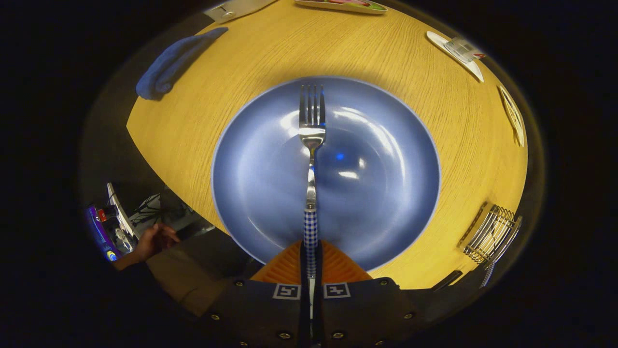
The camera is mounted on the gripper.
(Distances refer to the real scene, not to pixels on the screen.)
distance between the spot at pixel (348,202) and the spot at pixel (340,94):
11 cm
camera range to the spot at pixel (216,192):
12 cm
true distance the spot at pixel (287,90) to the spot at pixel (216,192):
12 cm
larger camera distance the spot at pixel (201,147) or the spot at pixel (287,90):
the spot at pixel (201,147)
